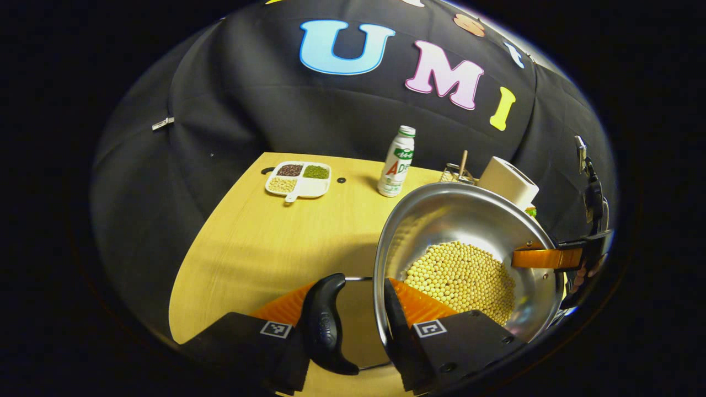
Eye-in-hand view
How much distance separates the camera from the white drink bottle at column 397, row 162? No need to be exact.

396 mm.

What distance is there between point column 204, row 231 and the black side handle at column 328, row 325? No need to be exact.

346 mm.

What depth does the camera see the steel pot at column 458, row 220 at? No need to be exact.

216 mm.

